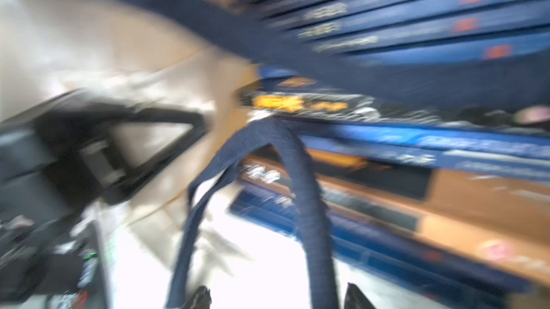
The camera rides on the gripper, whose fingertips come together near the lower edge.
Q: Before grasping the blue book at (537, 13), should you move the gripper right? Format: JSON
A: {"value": true}
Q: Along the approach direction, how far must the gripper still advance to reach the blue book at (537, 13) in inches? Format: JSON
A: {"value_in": 2.2}
